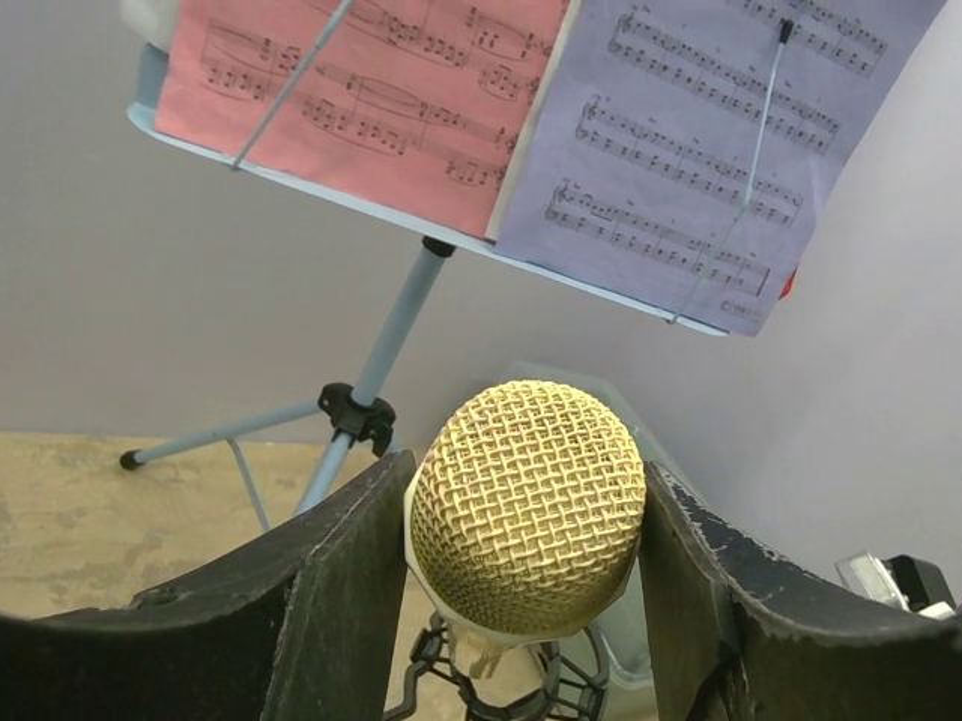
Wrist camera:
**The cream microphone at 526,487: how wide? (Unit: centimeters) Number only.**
4.8

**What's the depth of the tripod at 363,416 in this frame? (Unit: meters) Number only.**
0.511

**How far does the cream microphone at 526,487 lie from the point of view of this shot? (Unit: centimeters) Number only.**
11.3

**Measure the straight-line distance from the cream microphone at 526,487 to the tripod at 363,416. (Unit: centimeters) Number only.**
42.6

